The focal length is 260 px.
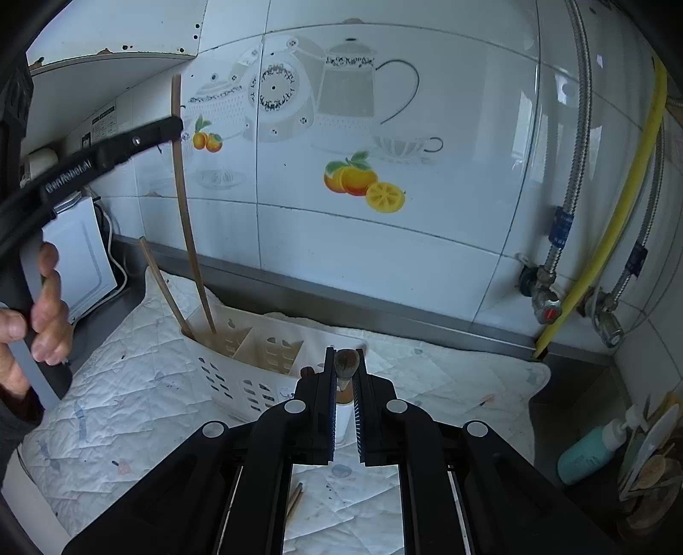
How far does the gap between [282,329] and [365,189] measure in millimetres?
187

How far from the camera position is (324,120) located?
0.855ft

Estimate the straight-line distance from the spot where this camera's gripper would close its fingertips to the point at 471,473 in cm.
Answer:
8.6

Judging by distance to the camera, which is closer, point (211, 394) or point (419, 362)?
point (211, 394)

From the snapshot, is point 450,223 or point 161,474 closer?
point 161,474

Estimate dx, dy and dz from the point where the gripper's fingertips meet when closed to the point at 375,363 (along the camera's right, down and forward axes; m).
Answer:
(0.050, 0.074, 0.254)

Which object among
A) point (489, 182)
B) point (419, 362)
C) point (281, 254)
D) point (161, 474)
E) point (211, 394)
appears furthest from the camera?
point (281, 254)

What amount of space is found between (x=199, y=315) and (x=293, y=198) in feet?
0.621

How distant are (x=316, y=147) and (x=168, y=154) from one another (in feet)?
0.935

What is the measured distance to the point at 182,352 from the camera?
0.383 meters

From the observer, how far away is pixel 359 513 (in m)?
0.219

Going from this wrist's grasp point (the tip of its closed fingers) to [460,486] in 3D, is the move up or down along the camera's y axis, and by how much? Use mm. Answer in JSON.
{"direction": "down", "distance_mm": 20}

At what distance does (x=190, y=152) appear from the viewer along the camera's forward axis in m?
0.328

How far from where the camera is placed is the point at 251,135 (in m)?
0.293

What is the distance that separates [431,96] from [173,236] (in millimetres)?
495

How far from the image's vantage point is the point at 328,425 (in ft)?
0.246

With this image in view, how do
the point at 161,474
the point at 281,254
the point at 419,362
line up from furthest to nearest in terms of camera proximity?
1. the point at 281,254
2. the point at 419,362
3. the point at 161,474

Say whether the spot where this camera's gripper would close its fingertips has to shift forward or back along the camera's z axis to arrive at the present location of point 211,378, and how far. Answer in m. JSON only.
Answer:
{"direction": "forward", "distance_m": 0.143}

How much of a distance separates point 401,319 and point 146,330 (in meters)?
0.470

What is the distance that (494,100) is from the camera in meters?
0.189

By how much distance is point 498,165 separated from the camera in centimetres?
22.8

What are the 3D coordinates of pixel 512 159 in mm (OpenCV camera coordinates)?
(190, -145, 218)

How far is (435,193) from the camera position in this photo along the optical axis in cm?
27.2

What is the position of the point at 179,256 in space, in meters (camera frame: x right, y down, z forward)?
(-0.308, -0.065, 0.434)

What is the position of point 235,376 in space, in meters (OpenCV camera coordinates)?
(-0.107, 0.087, 0.241)

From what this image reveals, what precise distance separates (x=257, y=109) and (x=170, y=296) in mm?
253

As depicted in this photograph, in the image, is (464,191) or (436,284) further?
(436,284)
